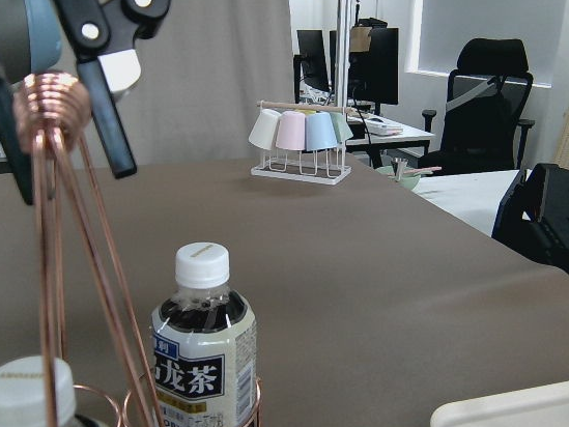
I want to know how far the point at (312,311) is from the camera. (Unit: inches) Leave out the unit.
24.3
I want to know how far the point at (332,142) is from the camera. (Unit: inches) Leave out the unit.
43.8
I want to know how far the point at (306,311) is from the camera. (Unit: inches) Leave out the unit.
24.3
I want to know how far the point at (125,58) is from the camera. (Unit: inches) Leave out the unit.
6.0
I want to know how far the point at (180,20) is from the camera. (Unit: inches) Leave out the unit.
69.9
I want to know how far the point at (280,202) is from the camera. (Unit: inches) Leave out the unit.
40.0
